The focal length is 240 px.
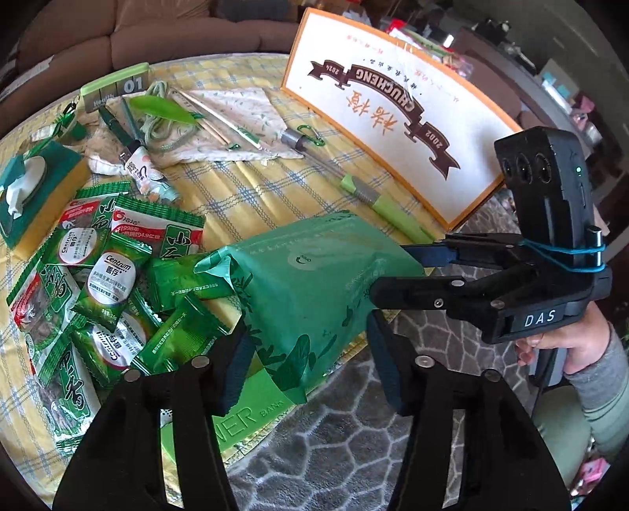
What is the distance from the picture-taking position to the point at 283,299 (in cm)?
10.6

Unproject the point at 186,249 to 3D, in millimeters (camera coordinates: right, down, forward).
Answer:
(-80, -3, 139)

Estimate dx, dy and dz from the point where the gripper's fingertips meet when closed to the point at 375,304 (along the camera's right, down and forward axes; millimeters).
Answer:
(35, -6, 1)

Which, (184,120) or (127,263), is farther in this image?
(184,120)

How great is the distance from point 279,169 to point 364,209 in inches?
3.55

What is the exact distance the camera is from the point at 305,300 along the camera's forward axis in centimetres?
10.7

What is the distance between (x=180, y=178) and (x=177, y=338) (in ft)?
0.418

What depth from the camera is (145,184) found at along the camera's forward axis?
144 millimetres

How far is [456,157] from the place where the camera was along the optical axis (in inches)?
8.23

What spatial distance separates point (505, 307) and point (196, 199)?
0.666ft

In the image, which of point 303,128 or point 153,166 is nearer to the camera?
point 153,166

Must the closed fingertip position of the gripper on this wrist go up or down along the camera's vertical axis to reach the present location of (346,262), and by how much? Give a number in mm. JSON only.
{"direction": "up", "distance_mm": 30}

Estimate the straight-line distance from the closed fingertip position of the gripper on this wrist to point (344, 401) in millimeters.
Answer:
63

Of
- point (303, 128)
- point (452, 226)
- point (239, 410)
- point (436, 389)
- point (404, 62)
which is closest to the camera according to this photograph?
point (436, 389)

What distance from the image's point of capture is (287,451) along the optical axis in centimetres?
10.5

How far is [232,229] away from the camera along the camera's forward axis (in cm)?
16.5

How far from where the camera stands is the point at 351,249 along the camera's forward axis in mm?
138

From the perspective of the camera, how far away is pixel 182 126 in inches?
7.67

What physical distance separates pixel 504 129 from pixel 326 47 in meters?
0.239

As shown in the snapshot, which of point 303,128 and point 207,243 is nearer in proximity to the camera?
point 207,243

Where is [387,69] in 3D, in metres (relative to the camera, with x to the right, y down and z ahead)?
(0.083, -0.206, 0.205)

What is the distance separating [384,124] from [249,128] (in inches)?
6.14

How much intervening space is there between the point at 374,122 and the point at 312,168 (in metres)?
0.107

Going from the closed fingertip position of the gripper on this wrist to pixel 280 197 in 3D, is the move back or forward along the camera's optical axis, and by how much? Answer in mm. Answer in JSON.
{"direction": "forward", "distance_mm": 68}

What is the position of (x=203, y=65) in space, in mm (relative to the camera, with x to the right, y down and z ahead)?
(-186, -320, 288)

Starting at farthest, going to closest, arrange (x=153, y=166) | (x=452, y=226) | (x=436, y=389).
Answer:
(x=452, y=226) → (x=153, y=166) → (x=436, y=389)

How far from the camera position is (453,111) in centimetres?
18.4
